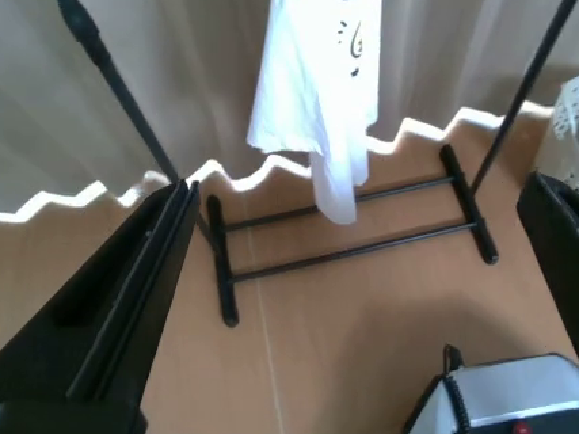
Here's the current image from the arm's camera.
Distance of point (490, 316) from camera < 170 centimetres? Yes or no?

Yes.

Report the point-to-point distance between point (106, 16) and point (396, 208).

93.3 centimetres.

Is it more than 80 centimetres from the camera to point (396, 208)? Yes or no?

Yes.

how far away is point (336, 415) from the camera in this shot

111.1 centimetres.

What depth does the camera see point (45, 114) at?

111.7 centimetres.

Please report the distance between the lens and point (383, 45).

109.0 centimetres.

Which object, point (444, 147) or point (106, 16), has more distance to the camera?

Point (444, 147).

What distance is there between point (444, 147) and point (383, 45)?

49.5 centimetres.

